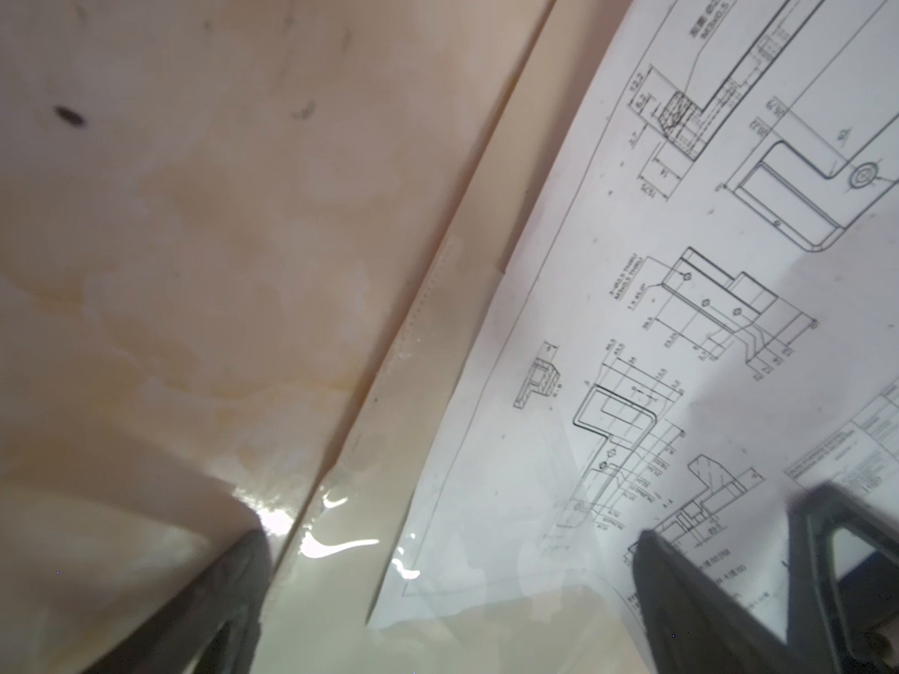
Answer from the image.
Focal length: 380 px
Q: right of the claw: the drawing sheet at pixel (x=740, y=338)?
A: yes
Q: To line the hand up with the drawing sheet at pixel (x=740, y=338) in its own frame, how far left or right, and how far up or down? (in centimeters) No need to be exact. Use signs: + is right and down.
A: 10, -3
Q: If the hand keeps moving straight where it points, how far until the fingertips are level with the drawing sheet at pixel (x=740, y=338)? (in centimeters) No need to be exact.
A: 5
